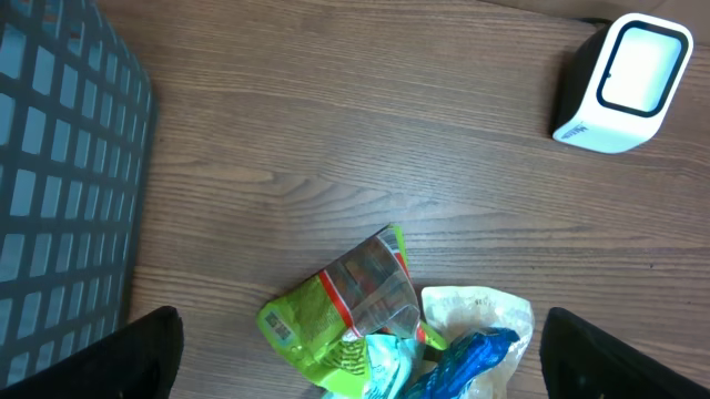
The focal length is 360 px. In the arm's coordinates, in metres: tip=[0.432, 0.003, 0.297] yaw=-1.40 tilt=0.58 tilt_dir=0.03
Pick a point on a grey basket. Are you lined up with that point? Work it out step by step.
Grey basket: pixel (78, 101)
Spot straight below the gripper: (330, 266)
Gap right in the image ≈ -0.180 m
Gap up in the image ≈ 0.118 m
Image right, in the arm's axes = (cos(yaw), sin(yaw)) = (cos(-1.40), sin(-1.40)) = (0.170, -0.985)
Image up, in the arm's axes = (-sin(yaw), cos(yaw)) = (0.985, 0.170)
Move = gap right × image right + gap up × image up = -0.180 × (0.170, -0.985) + 0.118 × (0.985, 0.170) = (0.086, 0.197) m
Target = tip + move = (0.432, 0.003) + (0.086, 0.197) = (0.518, 0.200) m
Distance to move = √(0.086² + 0.197²) = 0.215 m
Lined up (within 0.02 m)? 0.215 ≥ 0.02, so no
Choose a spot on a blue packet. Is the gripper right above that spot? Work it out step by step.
Blue packet: pixel (474, 354)
Spot straight below the gripper: (330, 266)
Gap right in the image ≈ 0.114 m
Gap up in the image ≈ -0.064 m
Image right, in the arm's axes = (cos(yaw), sin(yaw)) = (cos(-1.40), sin(-1.40)) = (0.170, -0.985)
Image up, in the arm's axes = (-sin(yaw), cos(yaw)) = (0.985, 0.170)
Move = gap right × image right + gap up × image up = 0.114 × (0.170, -0.985) + (-0.064) × (0.985, 0.170) = (-0.044, -0.123) m
Target = tip + move = (0.432, 0.003) + (-0.044, -0.123) = (0.388, -0.120) m
Distance to move = √((-0.044)² + (-0.123)²) = 0.131 m
Lined up (within 0.02 m)? 0.131 ≥ 0.02, so no
